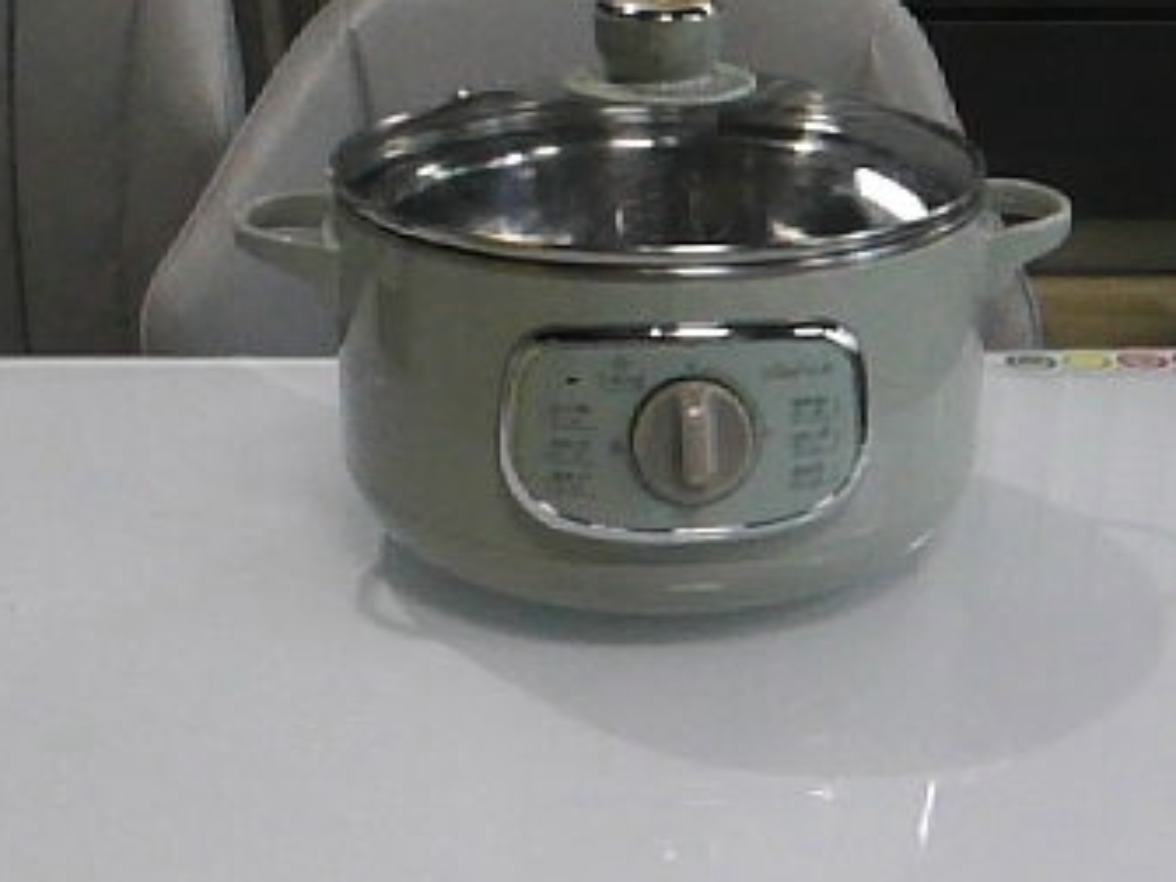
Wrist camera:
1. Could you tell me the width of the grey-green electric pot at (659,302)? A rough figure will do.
The grey-green electric pot at (659,302): about 25 cm.
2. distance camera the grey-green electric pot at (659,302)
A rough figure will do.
That's 54 cm.
